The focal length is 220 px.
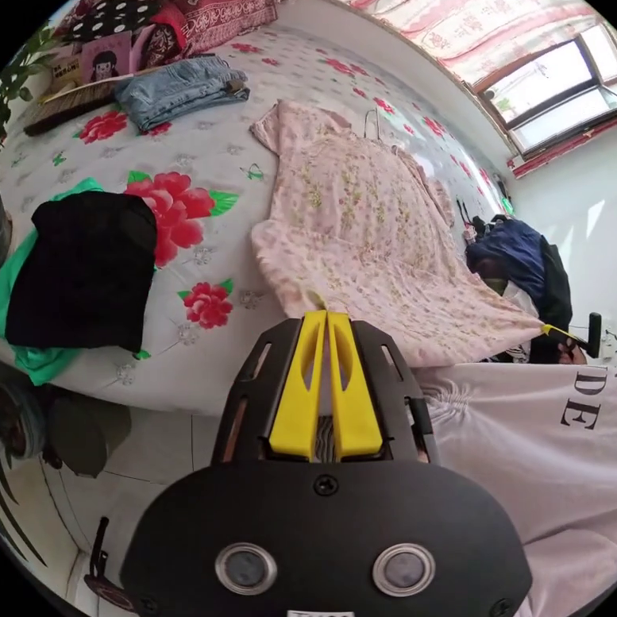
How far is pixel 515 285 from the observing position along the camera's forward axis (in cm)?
58.8

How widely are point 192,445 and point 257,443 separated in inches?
48.72

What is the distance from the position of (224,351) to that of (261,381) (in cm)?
29.2

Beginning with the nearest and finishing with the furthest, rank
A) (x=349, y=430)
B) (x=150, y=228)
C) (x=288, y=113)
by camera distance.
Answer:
(x=349, y=430), (x=150, y=228), (x=288, y=113)

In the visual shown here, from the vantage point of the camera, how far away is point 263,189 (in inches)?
17.45

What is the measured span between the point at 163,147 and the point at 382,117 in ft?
3.166

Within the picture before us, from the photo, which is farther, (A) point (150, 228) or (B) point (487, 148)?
(B) point (487, 148)

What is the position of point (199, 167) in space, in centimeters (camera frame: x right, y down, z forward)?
(-23.7, -29.7, 39.1)

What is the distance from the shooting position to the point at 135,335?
10.18 inches

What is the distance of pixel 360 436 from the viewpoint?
0.061 metres

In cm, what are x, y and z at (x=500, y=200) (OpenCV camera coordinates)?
(179.8, -105.2, 147.0)

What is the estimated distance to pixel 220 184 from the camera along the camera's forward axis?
404 mm

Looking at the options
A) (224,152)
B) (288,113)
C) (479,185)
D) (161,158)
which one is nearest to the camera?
(161,158)

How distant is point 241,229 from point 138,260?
20.1 cm

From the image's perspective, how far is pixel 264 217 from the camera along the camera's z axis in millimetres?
431

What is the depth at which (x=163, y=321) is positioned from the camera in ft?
1.033

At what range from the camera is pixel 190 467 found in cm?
89.7

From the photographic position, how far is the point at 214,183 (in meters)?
0.398

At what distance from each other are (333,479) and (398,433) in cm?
2.6

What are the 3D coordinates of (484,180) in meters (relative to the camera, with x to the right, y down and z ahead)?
(1.488, -1.124, 1.350)

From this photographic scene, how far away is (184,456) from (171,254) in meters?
1.090

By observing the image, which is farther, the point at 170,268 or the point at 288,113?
the point at 288,113

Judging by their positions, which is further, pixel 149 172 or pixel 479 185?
pixel 479 185
